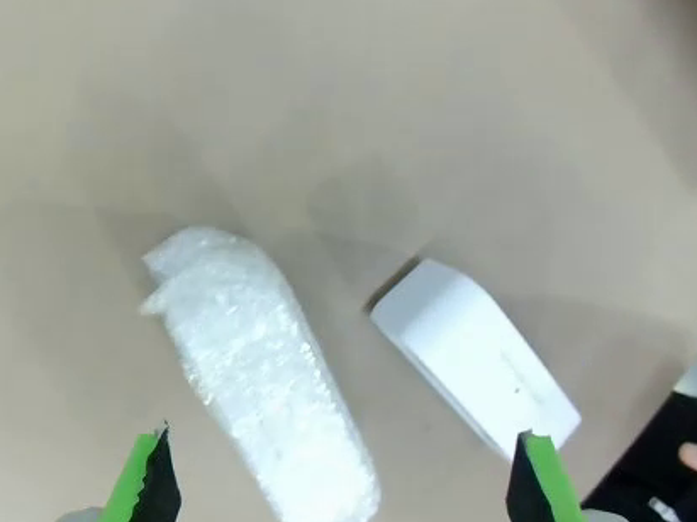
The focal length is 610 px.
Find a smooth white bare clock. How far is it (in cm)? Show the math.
Pixel: (473, 355)
Endpoints: (441, 394), (514, 326)
Size in the image = sqrt((514 - 441)^2 + (394 - 326)^2) = 100 px
Real size: about 5.2 cm
Distance = focal length * real size / size in the image = 610 * 5.2 / 100 = 31.7 cm
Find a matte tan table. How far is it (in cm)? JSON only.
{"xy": [22, 192], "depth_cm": 29.4}
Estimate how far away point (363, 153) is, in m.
0.336
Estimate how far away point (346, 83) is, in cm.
32.4
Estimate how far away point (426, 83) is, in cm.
33.5
